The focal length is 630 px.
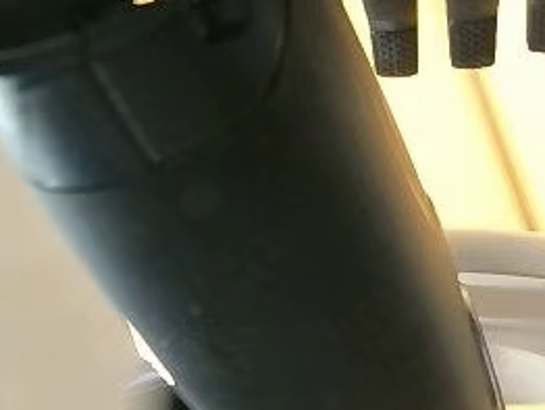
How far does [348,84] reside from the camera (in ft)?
0.202

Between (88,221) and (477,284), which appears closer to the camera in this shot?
(88,221)

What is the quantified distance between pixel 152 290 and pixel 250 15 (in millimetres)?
30

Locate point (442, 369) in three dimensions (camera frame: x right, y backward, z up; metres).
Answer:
(0.022, -0.081, -0.022)

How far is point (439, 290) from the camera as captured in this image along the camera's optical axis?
0.253 feet

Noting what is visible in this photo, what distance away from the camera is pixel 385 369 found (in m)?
0.076

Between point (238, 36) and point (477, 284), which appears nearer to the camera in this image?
point (238, 36)

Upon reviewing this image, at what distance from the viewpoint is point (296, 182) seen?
61mm

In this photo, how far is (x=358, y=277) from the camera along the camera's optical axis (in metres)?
0.068

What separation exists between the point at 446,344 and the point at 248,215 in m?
0.035

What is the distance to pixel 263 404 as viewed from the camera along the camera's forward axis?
0.254 ft

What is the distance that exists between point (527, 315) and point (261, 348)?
0.490 ft

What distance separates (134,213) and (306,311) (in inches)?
0.81

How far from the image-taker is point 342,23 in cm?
6.2

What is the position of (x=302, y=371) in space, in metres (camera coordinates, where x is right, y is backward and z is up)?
(0.004, -0.074, -0.019)

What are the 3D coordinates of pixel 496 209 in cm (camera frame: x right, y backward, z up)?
(27.7, -74.6, -0.7)

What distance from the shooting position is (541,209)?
707mm

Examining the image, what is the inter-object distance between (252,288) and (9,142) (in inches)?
1.01

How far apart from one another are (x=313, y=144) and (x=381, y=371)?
32mm

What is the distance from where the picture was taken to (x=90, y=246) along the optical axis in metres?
0.068
